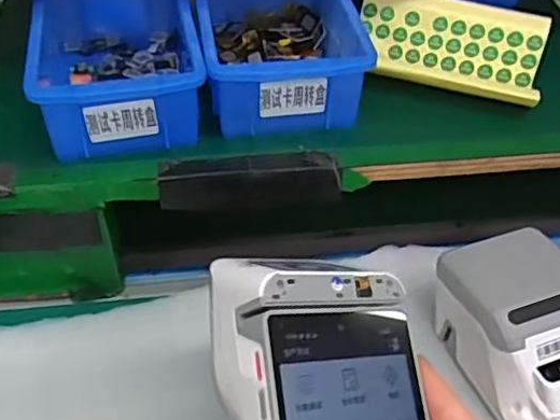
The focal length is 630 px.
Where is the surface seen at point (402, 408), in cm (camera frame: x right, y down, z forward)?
(5.3, 8.6, 27.9)

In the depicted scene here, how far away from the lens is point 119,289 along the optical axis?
429 mm

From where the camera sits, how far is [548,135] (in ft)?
1.399

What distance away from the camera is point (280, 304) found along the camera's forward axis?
0.852ft

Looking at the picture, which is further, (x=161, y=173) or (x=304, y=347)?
(x=161, y=173)

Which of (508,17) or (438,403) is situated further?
(508,17)

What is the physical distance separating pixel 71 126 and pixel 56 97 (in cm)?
2.1

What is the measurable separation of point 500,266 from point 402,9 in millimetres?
185

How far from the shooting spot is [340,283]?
0.920ft

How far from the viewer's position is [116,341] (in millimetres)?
390

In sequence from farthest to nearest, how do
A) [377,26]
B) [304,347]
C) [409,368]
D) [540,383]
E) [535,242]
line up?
[377,26] > [535,242] > [540,383] > [409,368] > [304,347]

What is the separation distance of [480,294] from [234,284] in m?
0.161

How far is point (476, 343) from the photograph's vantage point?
0.371m

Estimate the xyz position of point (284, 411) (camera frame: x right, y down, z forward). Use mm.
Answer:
(2, 78, 247)

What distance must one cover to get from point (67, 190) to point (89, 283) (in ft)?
0.284

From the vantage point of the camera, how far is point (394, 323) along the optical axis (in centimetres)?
29.1

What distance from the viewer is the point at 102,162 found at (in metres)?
0.366

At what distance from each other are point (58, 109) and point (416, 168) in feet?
0.683

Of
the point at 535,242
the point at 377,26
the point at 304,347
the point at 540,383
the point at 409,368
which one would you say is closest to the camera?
the point at 304,347

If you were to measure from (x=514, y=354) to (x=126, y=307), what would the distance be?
238mm

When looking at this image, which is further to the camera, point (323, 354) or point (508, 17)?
point (508, 17)

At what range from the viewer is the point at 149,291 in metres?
0.429

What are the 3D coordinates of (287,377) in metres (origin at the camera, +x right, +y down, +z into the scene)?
(0.003, 0.066, 0.253)
